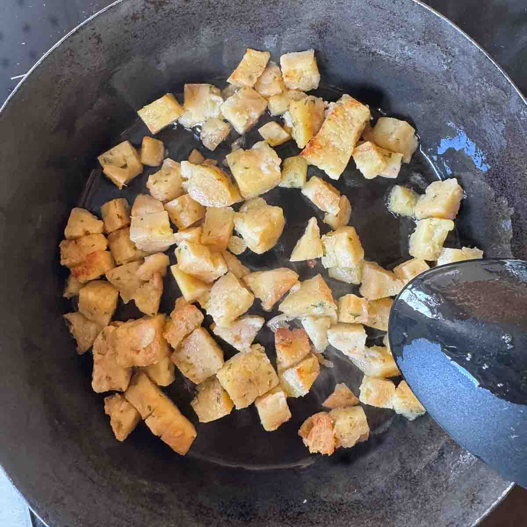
In this image, the depth of the dumpling cube at pixel [440, 200] is roughly 399 millimetres.
The depth of the spot at pixel [332, 50] is 397 millimetres.
Relative to the camera, the spot at pixel [83, 47] sits at a depth of 368 millimetres.
The z-distance from the camera to the spot at pixel [287, 391] is 402 millimetres.
